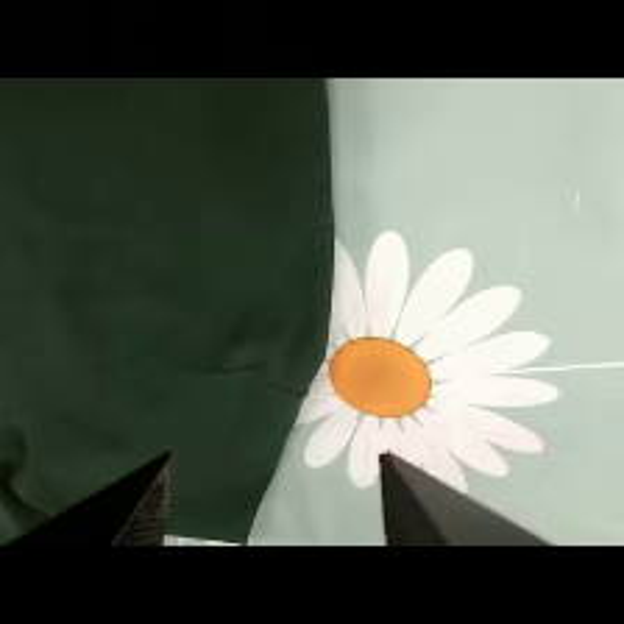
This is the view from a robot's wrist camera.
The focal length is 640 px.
| point 527,483 depth (from camera) | 25 centimetres. |
| point 65,455 ↔ point 527,483 distance | 23 centimetres. |
| point 416,408 observed depth | 25 centimetres. |
| which nearer point 505,249 vs point 533,500 | Point 505,249. |
| distance between point 533,500 and point 274,363 | 12 centimetres. |
| point 132,377 depth (from camera) | 29 centimetres. |
| point 274,363 z-depth | 25 centimetres. |
